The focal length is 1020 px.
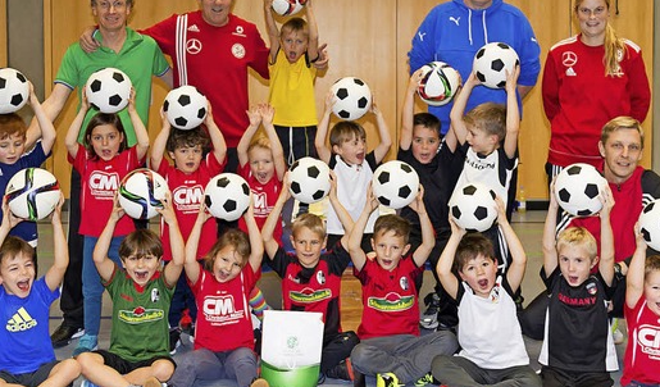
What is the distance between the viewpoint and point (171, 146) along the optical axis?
6.39 meters

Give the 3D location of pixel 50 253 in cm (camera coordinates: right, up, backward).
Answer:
(-270, -58, -987)

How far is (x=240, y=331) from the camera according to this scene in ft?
18.7

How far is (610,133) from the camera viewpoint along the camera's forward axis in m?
5.86

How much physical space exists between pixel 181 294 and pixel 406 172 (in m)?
1.74

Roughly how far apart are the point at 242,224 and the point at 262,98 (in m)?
6.55

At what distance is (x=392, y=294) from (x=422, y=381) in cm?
55

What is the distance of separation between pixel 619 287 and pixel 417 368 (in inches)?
45.9

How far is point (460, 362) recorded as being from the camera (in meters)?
5.38

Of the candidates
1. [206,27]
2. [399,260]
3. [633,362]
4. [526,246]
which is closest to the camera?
[633,362]

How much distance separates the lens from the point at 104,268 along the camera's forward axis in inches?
222

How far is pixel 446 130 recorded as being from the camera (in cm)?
690

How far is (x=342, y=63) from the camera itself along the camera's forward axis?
12.9 m

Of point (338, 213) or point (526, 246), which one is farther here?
point (526, 246)

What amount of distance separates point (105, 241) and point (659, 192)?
3.14m

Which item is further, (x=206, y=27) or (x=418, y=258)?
(x=206, y=27)

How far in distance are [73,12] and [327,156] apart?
7131 mm

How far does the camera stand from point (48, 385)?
16.5 ft

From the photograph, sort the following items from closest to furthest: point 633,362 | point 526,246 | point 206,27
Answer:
point 633,362, point 206,27, point 526,246

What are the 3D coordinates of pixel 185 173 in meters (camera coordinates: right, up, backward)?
(-0.90, 0.12, -6.35)

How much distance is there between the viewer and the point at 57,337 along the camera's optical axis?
642cm

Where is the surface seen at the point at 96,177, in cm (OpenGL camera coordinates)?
(-141, 10, -618)

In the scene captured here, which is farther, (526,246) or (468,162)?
(526,246)
